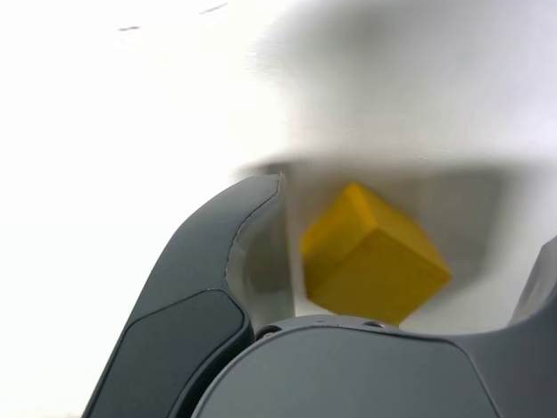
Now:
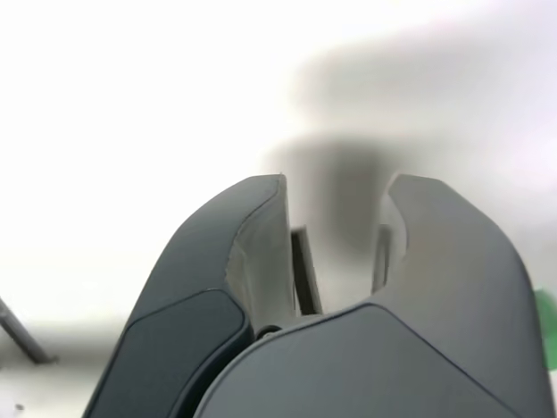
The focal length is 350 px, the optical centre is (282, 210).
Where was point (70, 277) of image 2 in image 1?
out of view
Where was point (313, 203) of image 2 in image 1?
hidden
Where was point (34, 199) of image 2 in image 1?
out of view
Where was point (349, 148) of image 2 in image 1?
hidden
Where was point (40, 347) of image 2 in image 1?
out of view
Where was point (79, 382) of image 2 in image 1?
out of view
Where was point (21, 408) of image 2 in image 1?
out of view
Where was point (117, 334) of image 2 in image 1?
out of view
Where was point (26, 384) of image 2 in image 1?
out of view
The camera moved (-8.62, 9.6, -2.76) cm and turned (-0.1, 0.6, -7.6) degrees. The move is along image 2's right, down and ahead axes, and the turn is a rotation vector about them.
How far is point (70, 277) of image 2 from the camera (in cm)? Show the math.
In image 1: out of view, so can't triangulate
Estimated depth: about 27.9 cm
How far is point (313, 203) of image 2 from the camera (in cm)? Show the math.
In image 1: hidden, so can't triangulate
Estimated depth: about 24.1 cm
